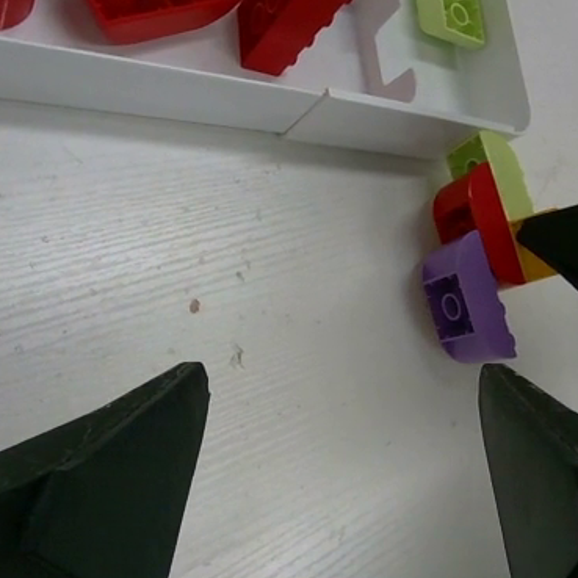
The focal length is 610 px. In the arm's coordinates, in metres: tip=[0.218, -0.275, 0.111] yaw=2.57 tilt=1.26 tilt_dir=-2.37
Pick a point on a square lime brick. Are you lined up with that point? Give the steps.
Square lime brick: pixel (450, 11)
Spot straight below the gripper: (199, 420)
Gap right in the image ≈ 0.114 m
Gap up in the image ≈ 0.230 m
Image right, in the arm's axes = (cos(yaw), sin(yaw)) = (cos(2.57), sin(2.57)) = (-0.841, 0.541)
Image up, in the arm's axes = (-sin(yaw), cos(yaw)) = (-0.541, -0.841)
Move = gap right × image right + gap up × image up = 0.114 × (-0.841, 0.541) + 0.230 × (-0.541, -0.841) = (-0.220, -0.132) m
Target = tip + move = (0.218, -0.275) + (-0.220, -0.132) = (-0.002, -0.407) m
Length of the move = √((-0.220)² + (-0.132)²) = 0.257 m
Lined up (within 0.02 m)? 0.257 ≥ 0.02, so no
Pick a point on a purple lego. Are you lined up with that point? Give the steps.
Purple lego: pixel (459, 284)
Spot straight below the gripper: (199, 420)
Gap right in the image ≈ 0.111 m
Gap up in the image ≈ 0.068 m
Image right, in the arm's axes = (cos(yaw), sin(yaw)) = (cos(2.57), sin(2.57)) = (-0.841, 0.541)
Image up, in the arm's axes = (-sin(yaw), cos(yaw)) = (-0.541, -0.841)
Move = gap right × image right + gap up × image up = 0.111 × (-0.841, 0.541) + 0.068 × (-0.541, -0.841) = (-0.130, 0.003) m
Target = tip + move = (0.218, -0.275) + (-0.130, 0.003) = (0.088, -0.272) m
Length of the move = √((-0.130)² + 0.003²) = 0.130 m
Lined up (within 0.02 m)? 0.130 ≥ 0.02, so no
